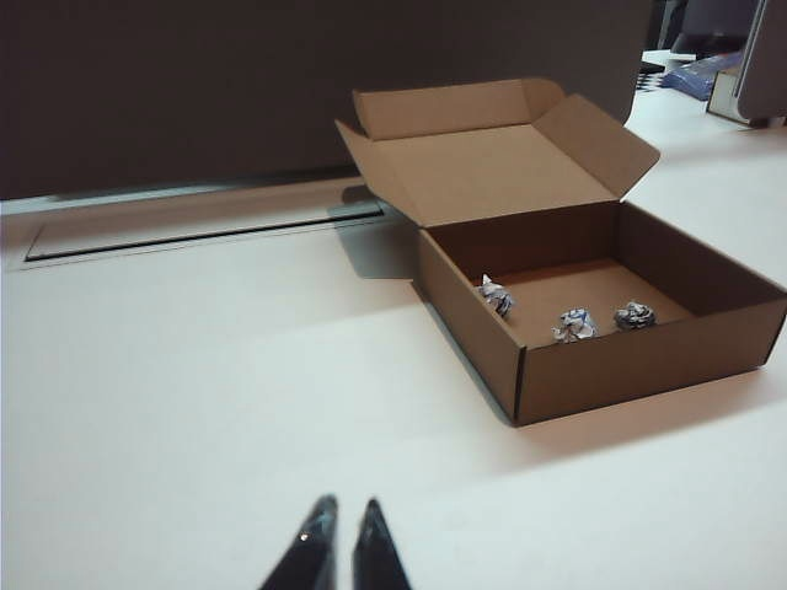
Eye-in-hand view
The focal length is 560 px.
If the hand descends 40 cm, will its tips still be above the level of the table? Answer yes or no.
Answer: no
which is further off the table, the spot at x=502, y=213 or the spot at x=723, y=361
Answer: the spot at x=502, y=213
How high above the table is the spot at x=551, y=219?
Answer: about 4.9 cm
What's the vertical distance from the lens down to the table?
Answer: about 26.5 cm
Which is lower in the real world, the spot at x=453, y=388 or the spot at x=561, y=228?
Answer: the spot at x=453, y=388
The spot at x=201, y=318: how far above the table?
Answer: about 0.0 cm
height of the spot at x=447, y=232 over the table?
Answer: about 5.2 cm
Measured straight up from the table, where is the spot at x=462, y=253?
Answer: about 3.0 cm
